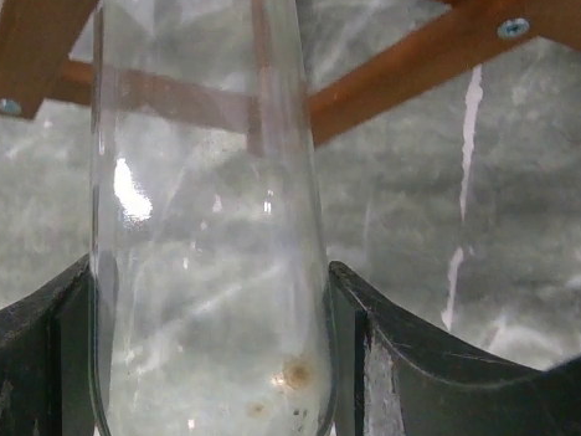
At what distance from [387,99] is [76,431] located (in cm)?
13.5

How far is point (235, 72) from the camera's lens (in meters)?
0.13

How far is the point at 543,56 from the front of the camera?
0.22m

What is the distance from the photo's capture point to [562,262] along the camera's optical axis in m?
0.21

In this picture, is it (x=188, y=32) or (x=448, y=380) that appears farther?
(x=188, y=32)

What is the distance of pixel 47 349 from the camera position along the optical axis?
0.10m

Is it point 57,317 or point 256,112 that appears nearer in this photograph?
point 57,317

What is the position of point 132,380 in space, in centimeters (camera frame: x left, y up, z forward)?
(3.3, -3.4, 10.9)

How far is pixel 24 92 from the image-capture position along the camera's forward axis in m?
0.17

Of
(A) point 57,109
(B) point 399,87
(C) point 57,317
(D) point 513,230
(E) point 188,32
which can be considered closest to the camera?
(C) point 57,317

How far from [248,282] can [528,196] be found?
0.459 feet

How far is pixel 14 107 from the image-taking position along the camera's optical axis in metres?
0.17

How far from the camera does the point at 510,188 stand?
216 mm

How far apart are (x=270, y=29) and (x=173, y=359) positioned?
83 millimetres

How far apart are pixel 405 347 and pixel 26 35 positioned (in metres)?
0.12

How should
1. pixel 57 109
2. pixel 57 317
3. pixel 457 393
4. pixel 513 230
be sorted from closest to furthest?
1. pixel 457 393
2. pixel 57 317
3. pixel 513 230
4. pixel 57 109

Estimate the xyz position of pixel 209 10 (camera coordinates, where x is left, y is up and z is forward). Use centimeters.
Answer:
(2.0, 5.1, 12.9)

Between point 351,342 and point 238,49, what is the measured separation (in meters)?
0.07

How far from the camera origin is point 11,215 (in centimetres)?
26.4

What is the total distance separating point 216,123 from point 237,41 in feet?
0.07

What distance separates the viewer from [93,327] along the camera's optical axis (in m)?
0.12

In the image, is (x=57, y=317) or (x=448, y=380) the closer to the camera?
(x=448, y=380)

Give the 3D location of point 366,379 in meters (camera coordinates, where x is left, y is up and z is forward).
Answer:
(-0.015, -0.032, 0.108)
